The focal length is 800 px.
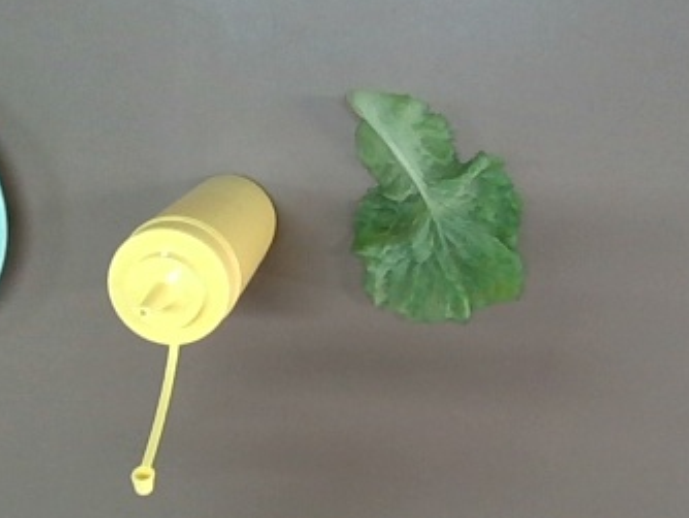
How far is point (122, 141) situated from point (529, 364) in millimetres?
325

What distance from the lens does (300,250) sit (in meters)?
0.57

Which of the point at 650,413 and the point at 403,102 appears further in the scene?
the point at 650,413

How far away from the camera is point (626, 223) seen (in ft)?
1.79

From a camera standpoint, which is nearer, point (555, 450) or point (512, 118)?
point (512, 118)

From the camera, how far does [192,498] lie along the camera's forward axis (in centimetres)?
62.0

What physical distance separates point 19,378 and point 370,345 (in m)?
0.27

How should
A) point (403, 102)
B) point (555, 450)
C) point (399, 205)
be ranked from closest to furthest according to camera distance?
point (403, 102)
point (399, 205)
point (555, 450)

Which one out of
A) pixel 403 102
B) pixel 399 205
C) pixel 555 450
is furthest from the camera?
pixel 555 450

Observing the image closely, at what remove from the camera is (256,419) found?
600mm

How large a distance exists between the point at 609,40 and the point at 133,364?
1.316 feet

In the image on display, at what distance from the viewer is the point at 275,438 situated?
603mm

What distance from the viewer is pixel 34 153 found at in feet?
1.84

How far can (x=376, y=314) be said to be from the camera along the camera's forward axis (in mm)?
575

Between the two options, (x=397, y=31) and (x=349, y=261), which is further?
(x=349, y=261)

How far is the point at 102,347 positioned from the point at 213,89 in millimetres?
206

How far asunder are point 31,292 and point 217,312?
240 mm

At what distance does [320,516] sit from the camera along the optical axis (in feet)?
2.02

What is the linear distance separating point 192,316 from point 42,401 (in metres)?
0.27

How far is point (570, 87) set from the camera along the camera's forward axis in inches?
20.71

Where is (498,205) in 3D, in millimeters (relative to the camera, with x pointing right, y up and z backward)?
(106, 36, -547)

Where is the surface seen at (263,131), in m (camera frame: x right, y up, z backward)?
(-0.054, 0.085, -0.547)

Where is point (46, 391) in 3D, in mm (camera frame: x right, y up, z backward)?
(-224, -100, -605)
